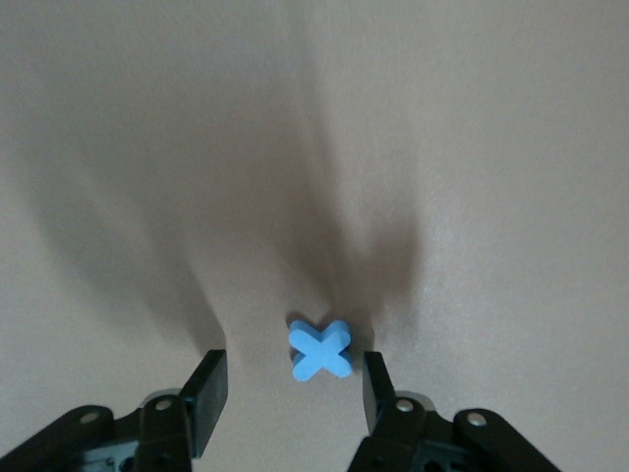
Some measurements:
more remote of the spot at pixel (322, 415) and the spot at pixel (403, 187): spot at pixel (322, 415)
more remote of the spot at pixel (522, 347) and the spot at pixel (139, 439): spot at pixel (522, 347)
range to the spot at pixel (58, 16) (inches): 4.8
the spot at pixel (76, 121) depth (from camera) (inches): 5.1
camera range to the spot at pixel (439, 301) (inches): 5.9
